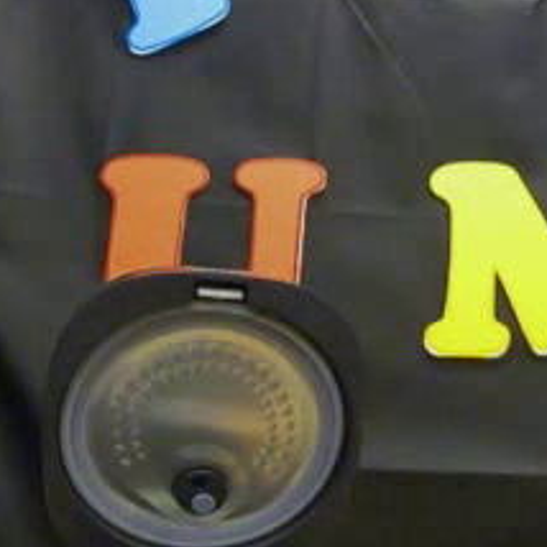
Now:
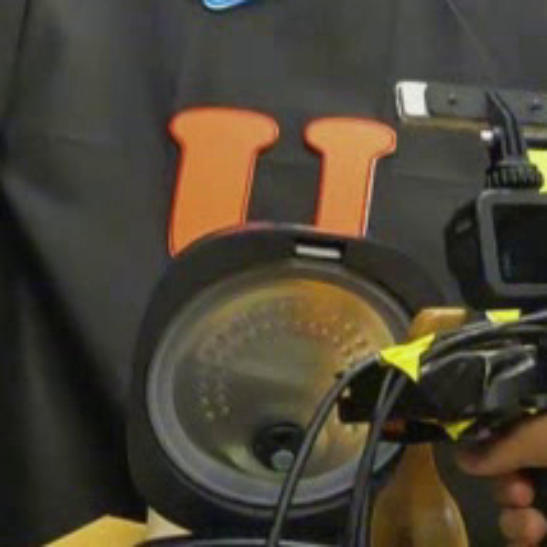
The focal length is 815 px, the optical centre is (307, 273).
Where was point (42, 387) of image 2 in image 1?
out of view
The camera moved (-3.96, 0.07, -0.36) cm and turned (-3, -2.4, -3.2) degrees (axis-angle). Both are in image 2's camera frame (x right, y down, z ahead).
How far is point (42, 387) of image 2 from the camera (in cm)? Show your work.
Match in image 1: out of view, so can't triangulate
Estimated depth ≈ 106.0 cm
